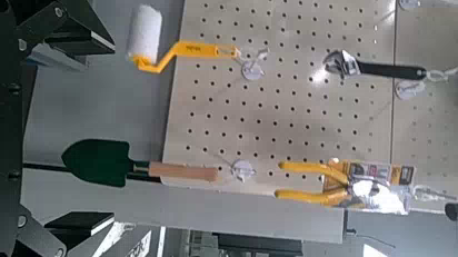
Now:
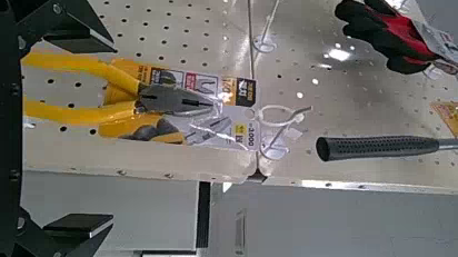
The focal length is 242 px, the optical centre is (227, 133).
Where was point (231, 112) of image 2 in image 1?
[396, 190]
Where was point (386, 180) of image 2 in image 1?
out of view
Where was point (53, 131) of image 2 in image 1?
[265, 175]
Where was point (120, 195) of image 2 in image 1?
[299, 209]
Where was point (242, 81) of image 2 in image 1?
[405, 169]
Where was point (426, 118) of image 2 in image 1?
out of view
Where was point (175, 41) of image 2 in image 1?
[333, 95]
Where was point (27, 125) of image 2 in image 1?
[251, 171]
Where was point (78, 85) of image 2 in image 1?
[272, 138]
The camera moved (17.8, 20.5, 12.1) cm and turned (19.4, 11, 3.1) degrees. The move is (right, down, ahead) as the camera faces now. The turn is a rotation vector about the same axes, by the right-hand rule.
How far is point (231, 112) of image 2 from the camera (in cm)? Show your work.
In image 1: (396, 190)
Lens distortion: small
With the camera's turn undone = (396, 190) rotated by (-19.4, -11, -3.1) degrees = (356, 266)
Disparity in y = 266 − 112 = 154 px
Pixels from centre = 266 − 133 = 133 px
Depth = (focal length × move down − pixels from centre × move ahead) ÷ disparity = (242 × 20.5 − 133 × 12.1) ÷ 154 = (4961 − 1609.3) ÷ 154 = 3351.7 ÷ 154 = 21.8 cm
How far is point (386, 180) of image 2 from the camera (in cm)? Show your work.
In image 1: out of view, so can't triangulate
Depth by eye ≈ 31.4 cm
